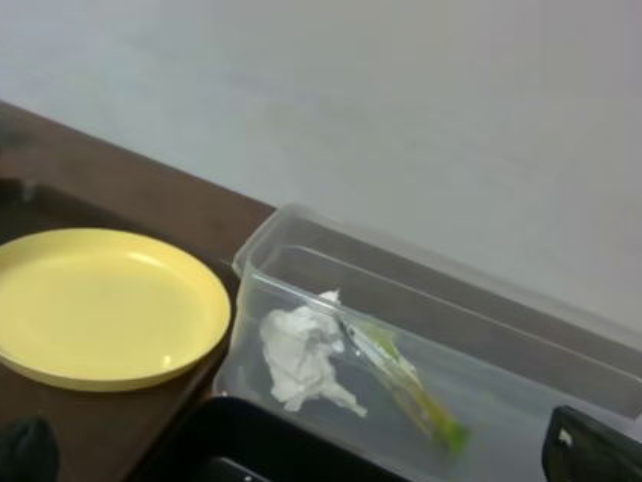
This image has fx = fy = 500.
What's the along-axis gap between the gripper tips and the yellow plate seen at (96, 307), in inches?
approx. 10.0 in

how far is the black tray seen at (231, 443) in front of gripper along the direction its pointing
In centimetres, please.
approx. 14.9 cm

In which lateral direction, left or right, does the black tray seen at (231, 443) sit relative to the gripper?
left

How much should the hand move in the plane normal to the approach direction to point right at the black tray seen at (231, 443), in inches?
left: 1.4 in, then down: 5.5 in

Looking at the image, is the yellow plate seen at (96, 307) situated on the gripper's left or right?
left

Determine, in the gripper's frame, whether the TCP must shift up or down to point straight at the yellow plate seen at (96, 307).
down

